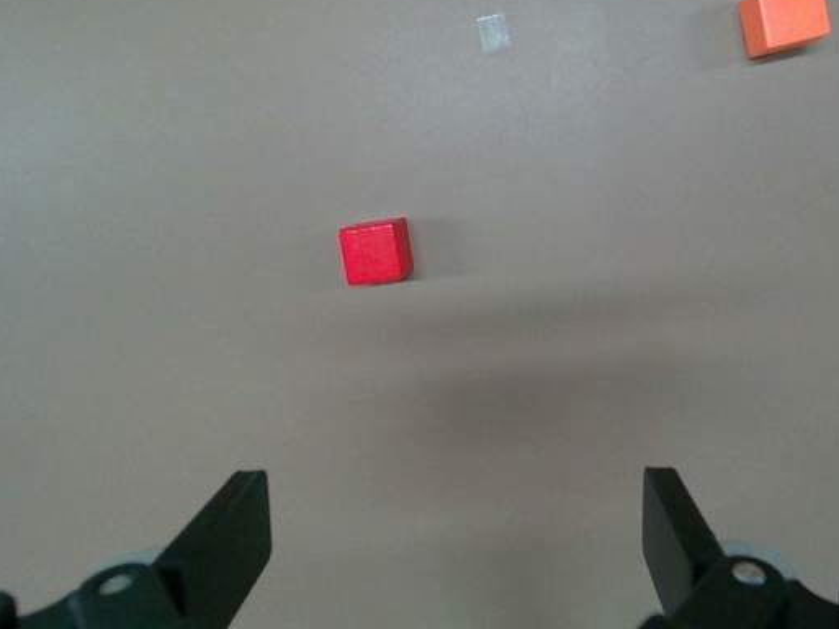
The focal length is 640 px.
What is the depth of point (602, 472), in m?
0.587
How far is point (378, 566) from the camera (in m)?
0.615
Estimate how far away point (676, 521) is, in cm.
12.3
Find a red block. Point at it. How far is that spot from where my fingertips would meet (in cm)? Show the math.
Where the fingertips would meet: at (457, 483), depth ≈ 16.4 cm
Red block: at (378, 252), depth ≈ 53.0 cm
Forward = object depth − fingertip depth = 53.0 − 16.4 = 36.6 cm
Right of the fingertips ≈ -8.9 cm
Down from the fingertips ≈ -5.5 cm
Straight-line distance = √(forward² + right² + down²) = √(36.6² + (-8.9)² + (-5.5)²) = 38.1 cm
